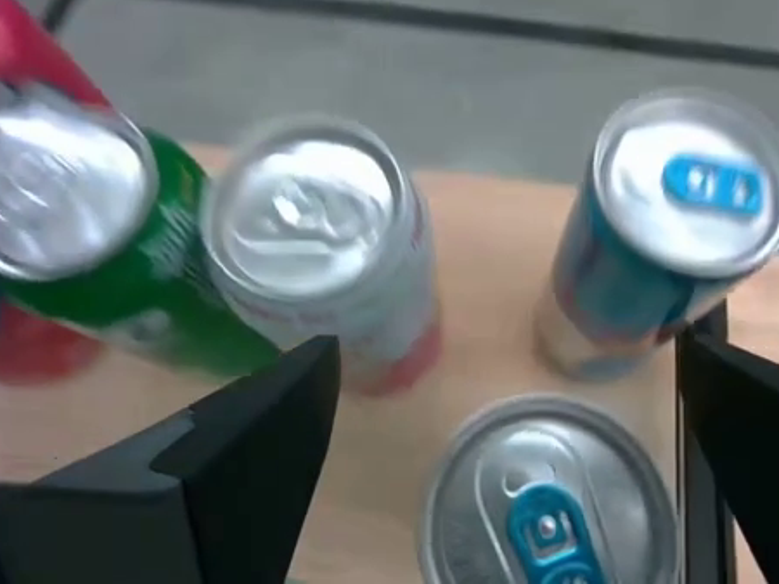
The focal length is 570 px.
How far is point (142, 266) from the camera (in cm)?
15.2
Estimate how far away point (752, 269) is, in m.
0.132
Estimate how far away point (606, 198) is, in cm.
13.9
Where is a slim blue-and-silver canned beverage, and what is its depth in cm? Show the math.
Pixel: (686, 208)
Opposite edges: (574, 208), (747, 273)
Size in pixels = √((747 - 574)² + (273 - 208)²) = 185 px
Physical size ≈ 4.6 cm
Depth = focal length · physical size / size in pixels = 570 · 4.6 / 185 = 14.2 cm
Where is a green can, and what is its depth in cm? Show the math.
Pixel: (75, 188)
Opposite edges: (87, 329), (163, 138)
Size in pixels = √((163 - 87)² + (329 - 138)²) = 206 px
Physical size ≈ 5.8 cm
Depth = focal length · physical size / size in pixels = 570 · 5.8 / 206 = 16.0 cm
